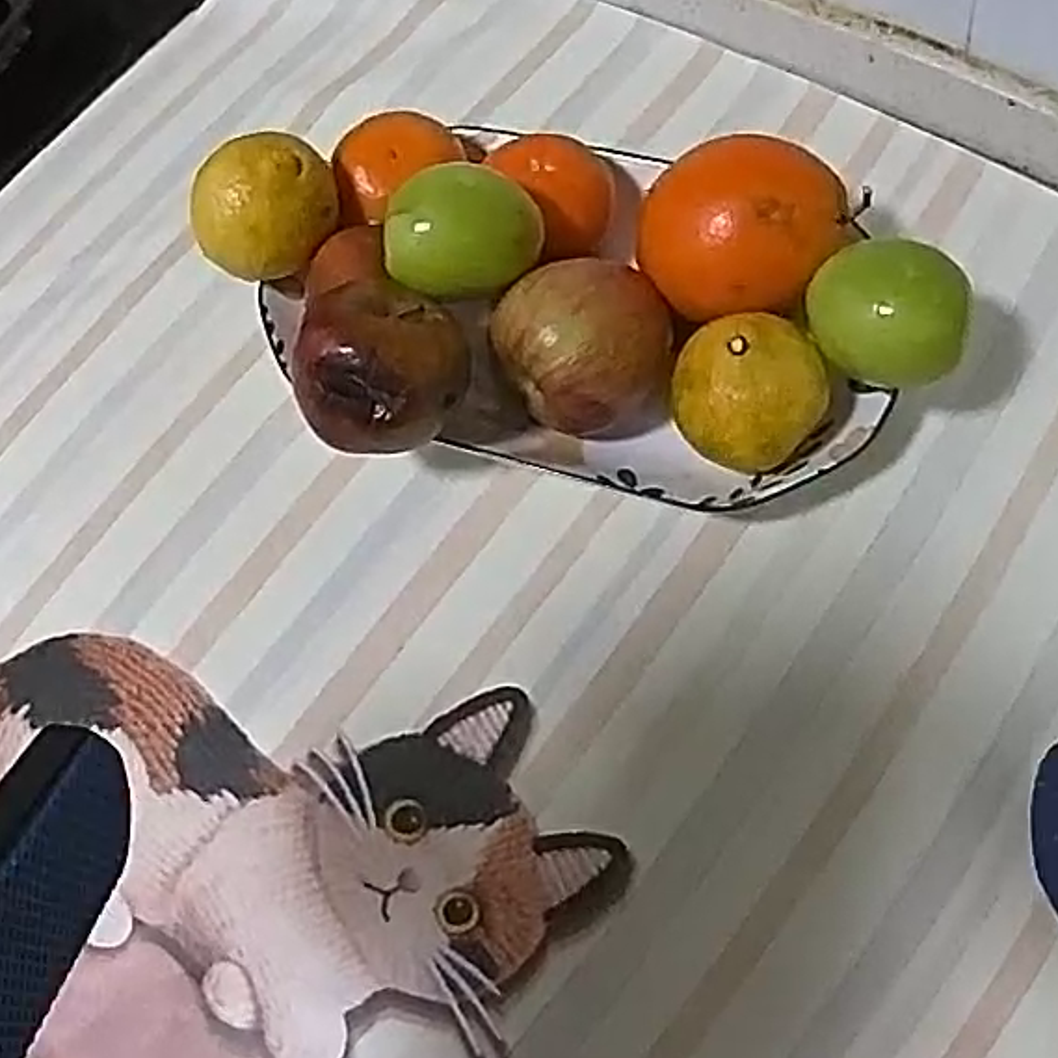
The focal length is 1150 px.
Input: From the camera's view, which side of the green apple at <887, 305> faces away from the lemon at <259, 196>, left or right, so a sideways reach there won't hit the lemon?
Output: right
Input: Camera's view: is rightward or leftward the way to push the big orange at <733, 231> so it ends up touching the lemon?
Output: leftward
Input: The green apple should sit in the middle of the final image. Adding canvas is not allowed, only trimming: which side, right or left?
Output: left
